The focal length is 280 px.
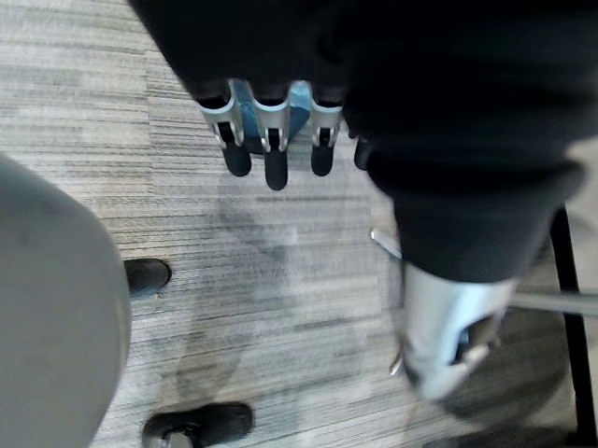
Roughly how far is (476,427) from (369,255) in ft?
1.652

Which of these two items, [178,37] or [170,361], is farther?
[170,361]

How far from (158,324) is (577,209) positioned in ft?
3.653

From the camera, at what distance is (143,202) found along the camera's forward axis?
20.33 inches

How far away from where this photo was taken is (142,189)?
0.518 metres

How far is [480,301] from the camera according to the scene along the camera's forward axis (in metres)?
0.060

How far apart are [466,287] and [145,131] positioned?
0.612m

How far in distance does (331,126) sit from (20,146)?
60.1cm

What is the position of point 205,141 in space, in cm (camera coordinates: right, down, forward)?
(-20.1, -18.3, 56.1)

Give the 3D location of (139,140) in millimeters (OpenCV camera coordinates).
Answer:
(-309, -172, 524)

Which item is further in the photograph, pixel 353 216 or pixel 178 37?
pixel 353 216

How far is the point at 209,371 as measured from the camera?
52.1 cm

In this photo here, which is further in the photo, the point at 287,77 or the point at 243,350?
the point at 243,350

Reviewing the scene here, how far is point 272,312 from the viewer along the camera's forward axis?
567 millimetres

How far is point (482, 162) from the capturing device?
48mm

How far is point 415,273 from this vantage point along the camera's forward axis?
0.066 meters

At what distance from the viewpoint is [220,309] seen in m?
0.537

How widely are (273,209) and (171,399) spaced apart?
1.291 ft

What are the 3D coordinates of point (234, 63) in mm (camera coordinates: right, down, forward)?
(-17, -39, 65)

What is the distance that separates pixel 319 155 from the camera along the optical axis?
16.9 cm

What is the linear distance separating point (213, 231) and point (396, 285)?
16.91 inches
